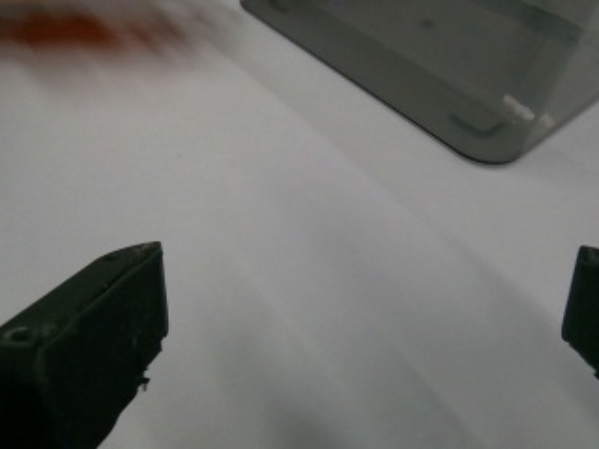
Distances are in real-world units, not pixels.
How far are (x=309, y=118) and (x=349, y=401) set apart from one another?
0.14 m

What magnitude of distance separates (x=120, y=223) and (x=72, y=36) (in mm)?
174

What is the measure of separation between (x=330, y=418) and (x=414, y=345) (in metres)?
0.04

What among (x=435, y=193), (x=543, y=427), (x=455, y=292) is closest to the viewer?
(x=543, y=427)

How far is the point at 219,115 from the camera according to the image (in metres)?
0.21

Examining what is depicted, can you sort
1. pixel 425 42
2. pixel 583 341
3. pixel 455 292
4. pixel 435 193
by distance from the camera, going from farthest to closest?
pixel 425 42
pixel 435 193
pixel 455 292
pixel 583 341

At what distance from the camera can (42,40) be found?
0.27 metres

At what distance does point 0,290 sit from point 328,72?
18.8cm

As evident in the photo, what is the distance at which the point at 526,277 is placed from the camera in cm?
15.0

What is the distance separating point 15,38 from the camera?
0.27 meters

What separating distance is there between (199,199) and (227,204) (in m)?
0.01

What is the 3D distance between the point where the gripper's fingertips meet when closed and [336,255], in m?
0.05

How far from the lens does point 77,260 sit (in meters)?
0.16

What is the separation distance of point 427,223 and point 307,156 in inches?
2.54

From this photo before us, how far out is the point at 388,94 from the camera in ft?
0.72

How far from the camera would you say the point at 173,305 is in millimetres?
150

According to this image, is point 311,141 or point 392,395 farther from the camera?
point 311,141

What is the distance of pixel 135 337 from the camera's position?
0.249ft

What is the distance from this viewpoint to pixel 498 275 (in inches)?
5.94

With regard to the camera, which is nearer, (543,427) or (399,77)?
(543,427)

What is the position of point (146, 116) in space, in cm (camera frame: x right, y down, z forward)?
(-7.9, -5.6, 21.7)

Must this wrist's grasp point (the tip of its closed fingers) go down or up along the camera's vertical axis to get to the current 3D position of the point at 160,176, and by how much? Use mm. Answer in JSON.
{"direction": "up", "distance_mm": 28}

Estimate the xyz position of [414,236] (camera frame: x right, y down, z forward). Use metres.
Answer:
(0.047, 0.005, 0.163)

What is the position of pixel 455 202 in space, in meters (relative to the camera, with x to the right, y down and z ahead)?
(0.068, -0.009, 0.173)

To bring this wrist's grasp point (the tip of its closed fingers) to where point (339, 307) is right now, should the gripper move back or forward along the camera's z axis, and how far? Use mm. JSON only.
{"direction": "forward", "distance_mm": 35}

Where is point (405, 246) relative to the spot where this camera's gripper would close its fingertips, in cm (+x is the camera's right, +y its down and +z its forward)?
(2.7, 0.2, 4.9)
